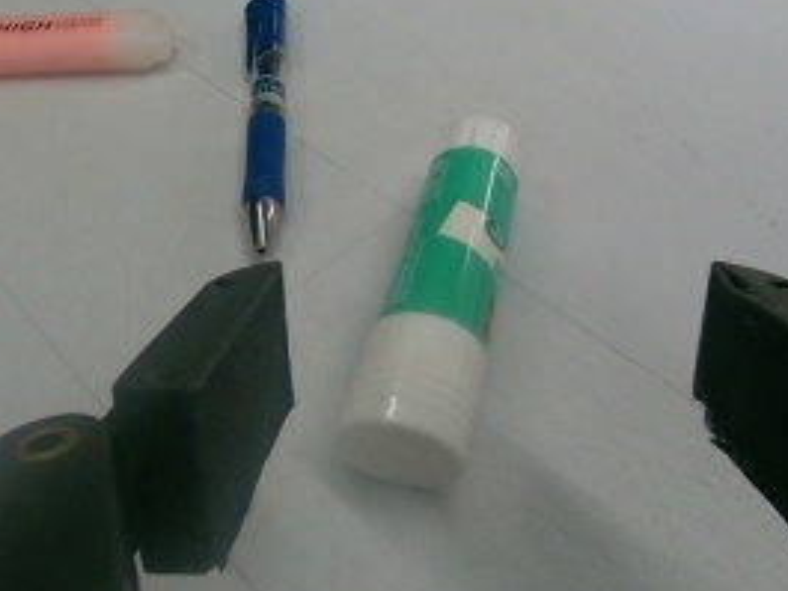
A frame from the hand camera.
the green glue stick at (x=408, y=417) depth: 116 mm
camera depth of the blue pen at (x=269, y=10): 243 mm
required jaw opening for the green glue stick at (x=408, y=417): 22 mm
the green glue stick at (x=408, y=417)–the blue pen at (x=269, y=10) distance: 187 mm
